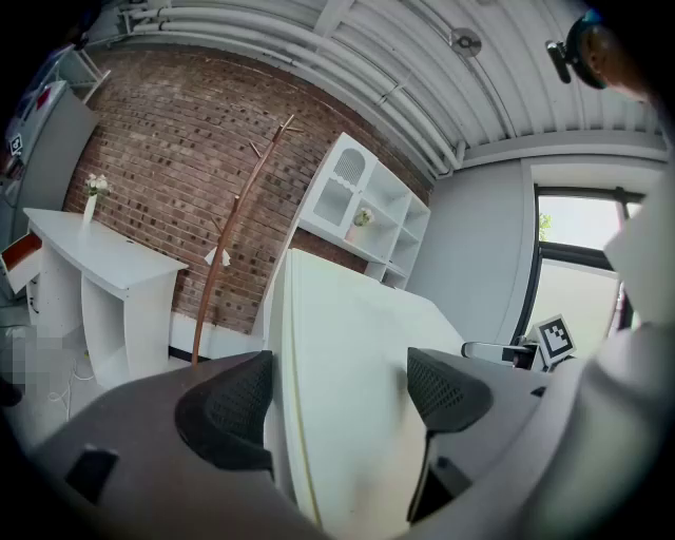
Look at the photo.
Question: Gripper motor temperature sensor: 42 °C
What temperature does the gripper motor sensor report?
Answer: 42 °C

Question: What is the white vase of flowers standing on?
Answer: The vase is standing on the white desk by the brick wall.

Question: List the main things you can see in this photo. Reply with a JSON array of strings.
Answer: ["brick wall", "white desk", "white vase with flowers", "wooden coat stand", "white shelving unit", "window", "ceiling pipes", "black and white square marker", "gripper fingers"]

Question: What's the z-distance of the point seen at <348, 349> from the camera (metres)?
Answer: 0.092 m.

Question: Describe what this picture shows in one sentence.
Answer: A wide-angle view from a gripper shows its two dark fingers over a white surface in a room with a brick wall, a white desk, a wooden coat stand, white shelves and a window.

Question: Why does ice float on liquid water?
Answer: Ice floats because it is less dense than liquid water.

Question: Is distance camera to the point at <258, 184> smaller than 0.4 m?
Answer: No.

